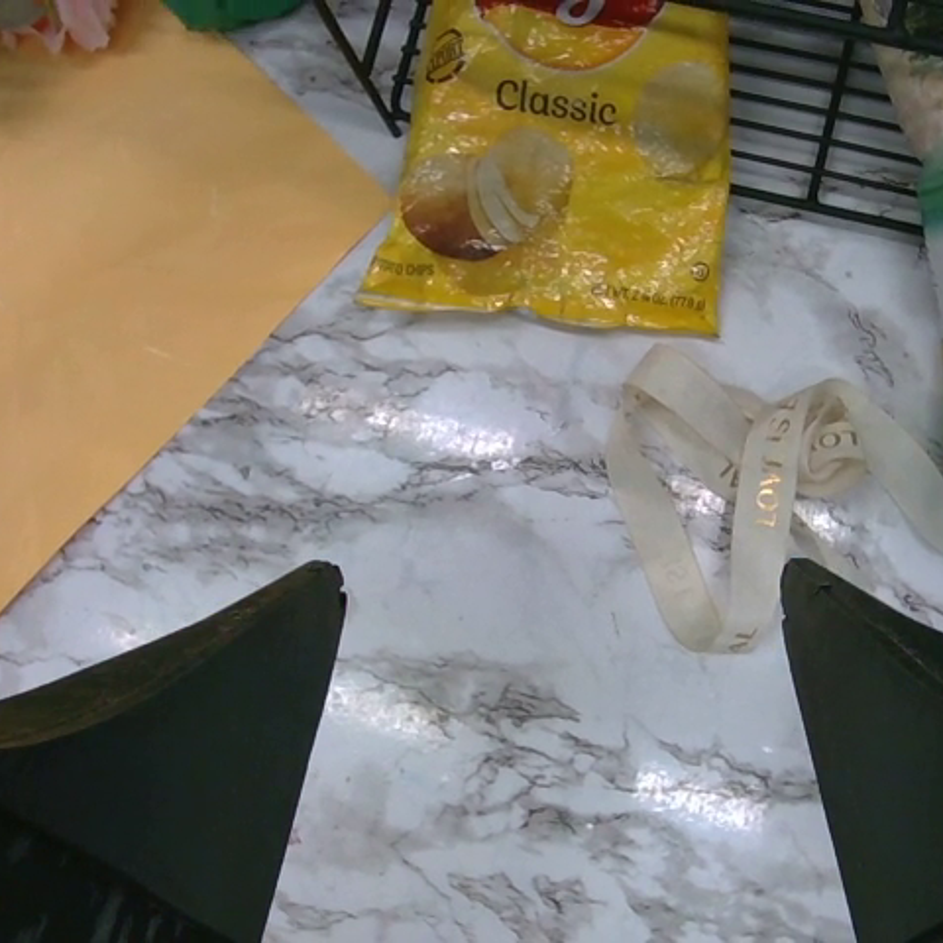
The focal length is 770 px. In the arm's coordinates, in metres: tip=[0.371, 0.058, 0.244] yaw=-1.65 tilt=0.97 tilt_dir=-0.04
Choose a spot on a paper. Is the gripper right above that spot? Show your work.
Paper: at (154, 205)
Where the gripper would land: (607, 563)
Error right in the image: about -0.235 m
Error up in the image: about 0.191 m
Image right, in the arm's axes = (cos(yaw), sin(yaw)) = (cos(-1.65), sin(-1.65)) = (-0.079, -0.997)
Image up, in the arm's axes = (-sin(yaw), cos(yaw)) = (0.997, -0.079)
Move = error right * image right + error up * image up = -0.235 * (-0.079, -0.997) + 0.191 * (0.997, -0.079) = (0.209, 0.219) m
Goal = tip + move = (0.371, 0.058) + (0.209, 0.219) = (0.580, 0.277) m
Distance to move = sqrt(0.209^2 + 0.219^2) = 0.303 m
Lined up (within 0.02 m)? 0.303 >= 0.02, so no
